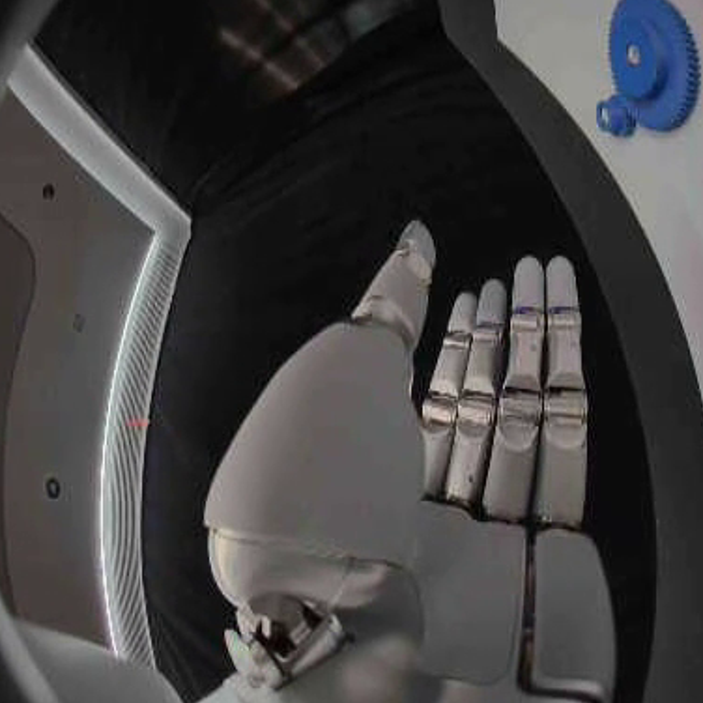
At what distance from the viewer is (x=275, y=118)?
44.89 inches

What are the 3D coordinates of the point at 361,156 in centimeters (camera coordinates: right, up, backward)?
(2.3, 62.6, -90.6)

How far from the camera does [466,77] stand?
0.797 m

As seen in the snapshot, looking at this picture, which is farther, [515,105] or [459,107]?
[459,107]

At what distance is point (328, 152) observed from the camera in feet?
3.297

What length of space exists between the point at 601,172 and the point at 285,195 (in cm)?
116.0

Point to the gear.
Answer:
(655, 57)

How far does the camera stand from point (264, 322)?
2.948ft

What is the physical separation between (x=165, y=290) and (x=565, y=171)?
1.777 metres

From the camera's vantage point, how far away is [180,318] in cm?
123.1

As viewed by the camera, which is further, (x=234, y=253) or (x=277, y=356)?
(x=234, y=253)

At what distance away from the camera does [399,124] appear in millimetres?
868

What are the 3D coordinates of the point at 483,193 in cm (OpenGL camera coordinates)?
(39.0, 39.1, -64.5)

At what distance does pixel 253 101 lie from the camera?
1.047m

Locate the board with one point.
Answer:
[687, 204]

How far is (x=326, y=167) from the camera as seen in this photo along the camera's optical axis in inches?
38.63

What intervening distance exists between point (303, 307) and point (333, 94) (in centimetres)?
93.9

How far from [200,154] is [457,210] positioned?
4.911 feet

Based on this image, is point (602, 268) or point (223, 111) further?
point (223, 111)
